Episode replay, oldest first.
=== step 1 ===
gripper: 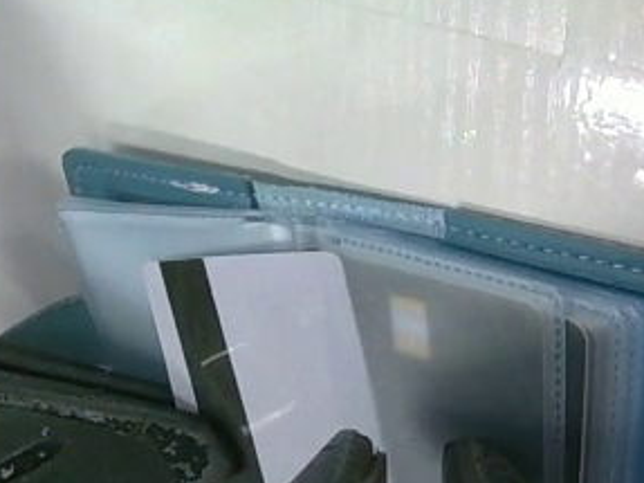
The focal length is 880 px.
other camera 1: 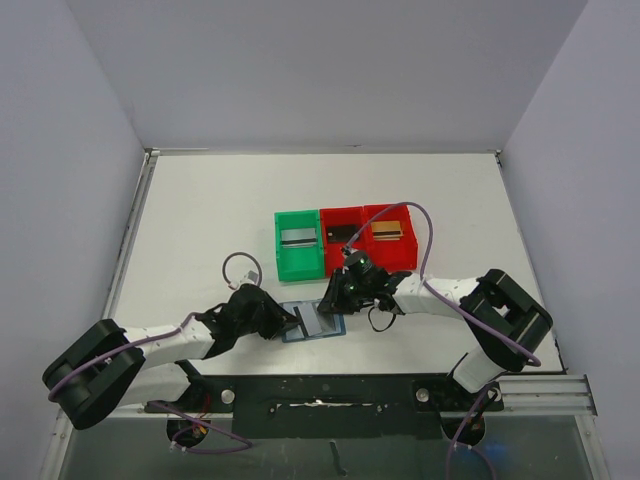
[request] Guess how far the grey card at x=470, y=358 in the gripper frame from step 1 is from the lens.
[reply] Approximately 5.6 inches
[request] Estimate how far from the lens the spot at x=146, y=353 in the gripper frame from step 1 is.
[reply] Approximately 8.0 inches
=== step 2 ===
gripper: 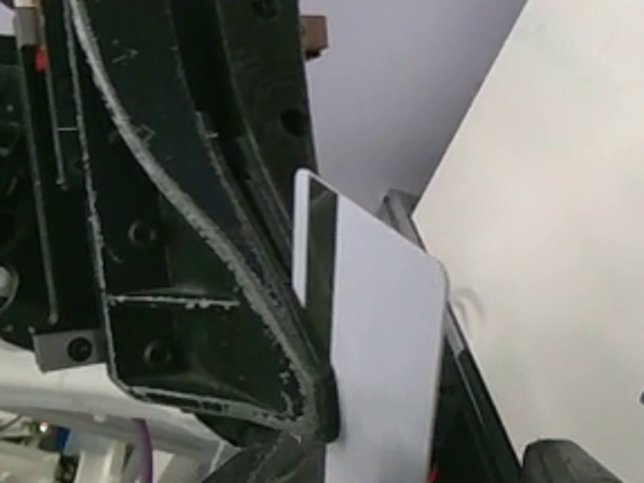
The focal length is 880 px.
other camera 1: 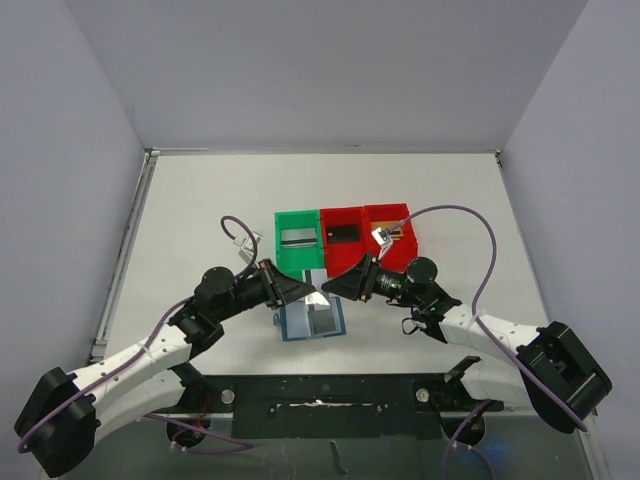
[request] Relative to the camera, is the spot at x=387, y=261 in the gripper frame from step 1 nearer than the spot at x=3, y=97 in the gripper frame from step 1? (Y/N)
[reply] Y
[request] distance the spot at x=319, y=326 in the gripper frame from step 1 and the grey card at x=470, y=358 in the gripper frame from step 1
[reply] Approximately 1.3 inches
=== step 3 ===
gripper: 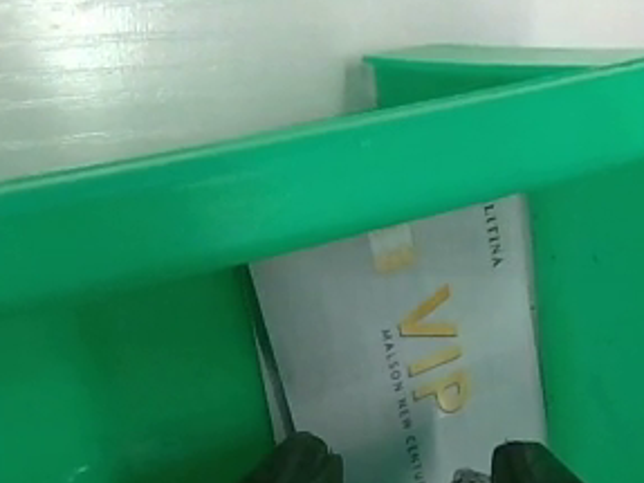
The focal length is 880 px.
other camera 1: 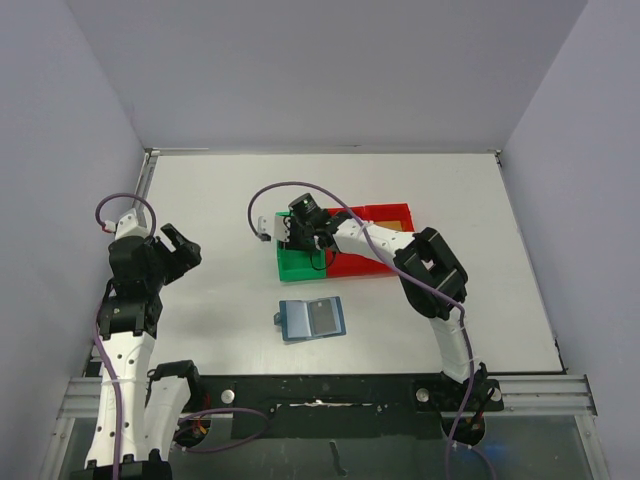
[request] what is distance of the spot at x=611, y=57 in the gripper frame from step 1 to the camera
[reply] Approximately 4.7 inches
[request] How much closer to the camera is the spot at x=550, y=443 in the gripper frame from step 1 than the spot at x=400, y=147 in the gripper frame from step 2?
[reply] 24.7 inches
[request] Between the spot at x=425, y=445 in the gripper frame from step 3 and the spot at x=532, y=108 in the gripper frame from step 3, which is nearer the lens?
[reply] The spot at x=532, y=108 in the gripper frame from step 3
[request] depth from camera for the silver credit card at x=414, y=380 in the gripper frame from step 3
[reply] Approximately 6.7 inches
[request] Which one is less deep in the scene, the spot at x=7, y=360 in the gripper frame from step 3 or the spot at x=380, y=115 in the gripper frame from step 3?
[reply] The spot at x=380, y=115 in the gripper frame from step 3
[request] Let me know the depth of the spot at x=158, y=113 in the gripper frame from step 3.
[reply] Approximately 6.1 inches
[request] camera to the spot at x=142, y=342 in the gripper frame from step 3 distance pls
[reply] Approximately 6.3 inches
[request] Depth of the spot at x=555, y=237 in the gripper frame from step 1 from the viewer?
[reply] Approximately 5.2 inches
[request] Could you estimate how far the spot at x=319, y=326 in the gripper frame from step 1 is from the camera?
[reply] Approximately 6.5 inches
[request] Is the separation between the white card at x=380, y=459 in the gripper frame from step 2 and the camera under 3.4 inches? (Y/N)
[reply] N
